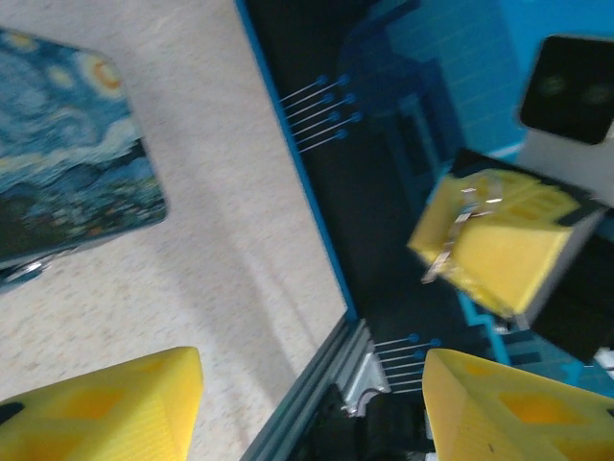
What distance separates the spot at pixel (28, 333) from the camera? Answer in centimeters. Leave out the unit.
24.0
Between the spot at pixel (242, 206) and the spot at pixel (587, 310), which is at greater depth?
spot at pixel (242, 206)
Which object has the greater depth, the spot at pixel (304, 284) or the spot at pixel (20, 156)?
spot at pixel (304, 284)
please estimate depth for the spot at pixel (82, 295)
Answer in centimeters. Leave out the unit.
28.0
Checking: how far is the spot at pixel (464, 14) from my camera right now? Answer in centimeters. Leave out the unit.
61.2
